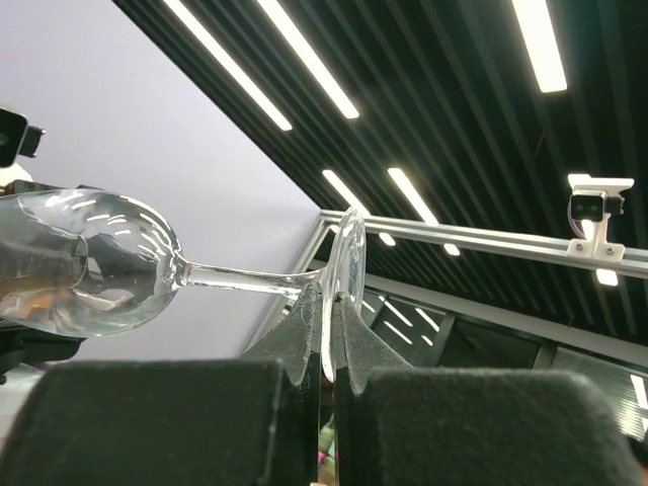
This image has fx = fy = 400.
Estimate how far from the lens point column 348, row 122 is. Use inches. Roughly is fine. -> 108 inches, roughly.
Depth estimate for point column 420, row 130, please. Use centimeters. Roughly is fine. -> 242 centimeters.
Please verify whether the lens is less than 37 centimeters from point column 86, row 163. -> no
